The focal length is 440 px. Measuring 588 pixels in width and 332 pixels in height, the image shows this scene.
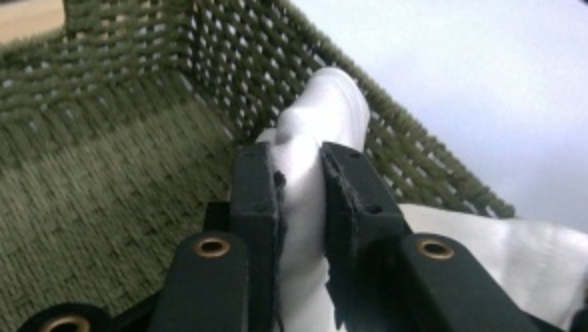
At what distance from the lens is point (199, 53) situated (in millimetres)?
310

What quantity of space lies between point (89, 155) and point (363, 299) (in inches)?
9.64

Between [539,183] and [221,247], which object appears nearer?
[221,247]

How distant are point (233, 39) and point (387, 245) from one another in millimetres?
225

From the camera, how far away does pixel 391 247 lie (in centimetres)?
7.6

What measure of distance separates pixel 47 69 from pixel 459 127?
1.104ft

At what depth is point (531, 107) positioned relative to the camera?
1.489 ft

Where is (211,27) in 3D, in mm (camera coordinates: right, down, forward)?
(-56, -93, 286)

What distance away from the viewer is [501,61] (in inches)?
19.27

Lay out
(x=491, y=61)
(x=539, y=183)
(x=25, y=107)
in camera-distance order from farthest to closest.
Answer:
(x=491, y=61)
(x=539, y=183)
(x=25, y=107)

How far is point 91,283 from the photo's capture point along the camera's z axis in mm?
230

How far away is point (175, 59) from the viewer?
0.33 meters

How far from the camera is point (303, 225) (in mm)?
92

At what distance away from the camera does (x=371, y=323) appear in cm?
7.9

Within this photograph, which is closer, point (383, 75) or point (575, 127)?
point (383, 75)

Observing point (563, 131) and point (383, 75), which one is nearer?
point (383, 75)

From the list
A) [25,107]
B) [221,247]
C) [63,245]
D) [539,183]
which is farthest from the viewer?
[539,183]

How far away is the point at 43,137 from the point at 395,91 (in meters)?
0.30

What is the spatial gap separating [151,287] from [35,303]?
0.194 feet

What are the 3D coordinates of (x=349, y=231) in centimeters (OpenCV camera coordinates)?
(1.0, 1.2, 7.9)

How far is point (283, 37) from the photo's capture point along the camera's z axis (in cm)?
24.1

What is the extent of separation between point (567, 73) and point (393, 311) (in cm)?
54.3

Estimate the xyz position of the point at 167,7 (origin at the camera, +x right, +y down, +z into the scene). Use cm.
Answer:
(-8.5, -10.6, 28.0)
